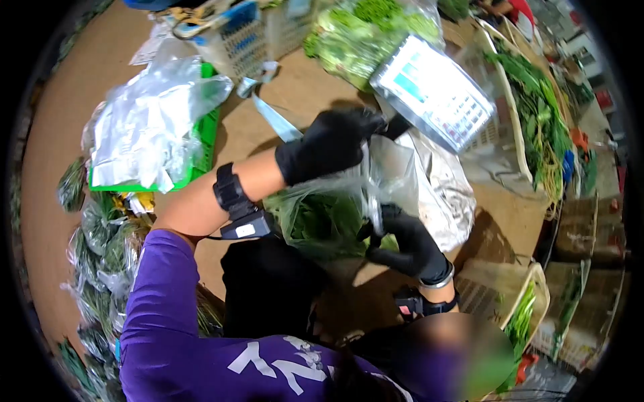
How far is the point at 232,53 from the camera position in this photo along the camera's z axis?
0.420 meters

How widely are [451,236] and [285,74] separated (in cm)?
86.0

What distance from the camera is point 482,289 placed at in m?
0.511

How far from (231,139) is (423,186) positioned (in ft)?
2.195

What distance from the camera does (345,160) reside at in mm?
233

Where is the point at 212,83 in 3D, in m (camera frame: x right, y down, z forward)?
(-0.318, -0.334, 0.447)

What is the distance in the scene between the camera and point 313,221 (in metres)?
0.404

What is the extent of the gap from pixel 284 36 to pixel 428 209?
2.559 ft

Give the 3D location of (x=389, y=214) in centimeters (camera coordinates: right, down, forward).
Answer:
(8.0, 1.5, 24.7)

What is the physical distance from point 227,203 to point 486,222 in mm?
992

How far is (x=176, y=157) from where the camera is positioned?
407 mm

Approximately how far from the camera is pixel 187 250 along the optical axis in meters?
0.206

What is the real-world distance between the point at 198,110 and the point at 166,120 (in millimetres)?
97

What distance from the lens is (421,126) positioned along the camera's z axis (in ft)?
1.217

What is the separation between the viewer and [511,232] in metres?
0.784

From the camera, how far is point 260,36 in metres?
0.439

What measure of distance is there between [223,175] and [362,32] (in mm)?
706

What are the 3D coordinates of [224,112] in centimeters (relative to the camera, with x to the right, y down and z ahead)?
(-36.6, -32.5, 63.1)
